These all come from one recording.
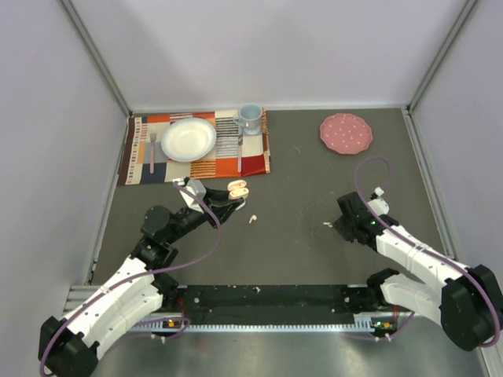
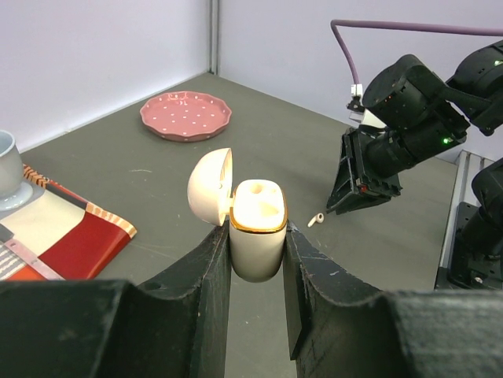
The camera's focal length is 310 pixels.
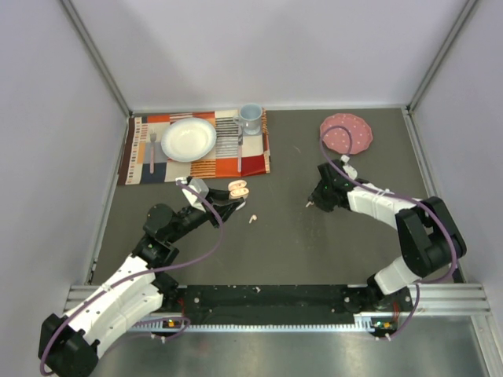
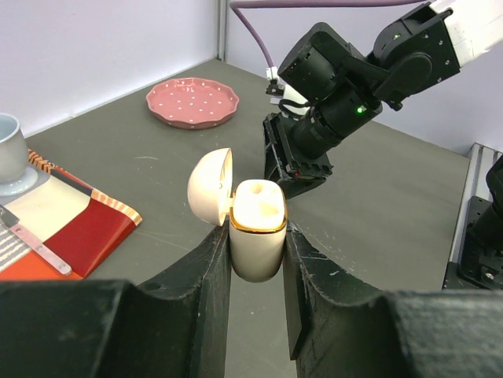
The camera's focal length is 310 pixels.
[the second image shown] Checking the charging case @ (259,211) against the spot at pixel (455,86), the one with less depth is the charging case @ (259,211).
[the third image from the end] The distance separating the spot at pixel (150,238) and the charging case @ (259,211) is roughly 0.36 m.
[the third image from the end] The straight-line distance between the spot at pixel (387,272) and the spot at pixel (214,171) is 0.41 m.
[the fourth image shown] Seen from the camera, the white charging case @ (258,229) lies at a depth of 0.11 m.
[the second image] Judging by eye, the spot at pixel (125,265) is 0.41 m from the camera.
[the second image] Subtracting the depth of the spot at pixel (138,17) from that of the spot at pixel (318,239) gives -0.20 m.
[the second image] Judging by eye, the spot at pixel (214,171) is 0.12 m from the camera.
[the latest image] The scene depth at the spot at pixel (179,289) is 0.07 m.
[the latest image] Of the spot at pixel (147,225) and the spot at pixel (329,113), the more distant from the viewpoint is the spot at pixel (147,225).
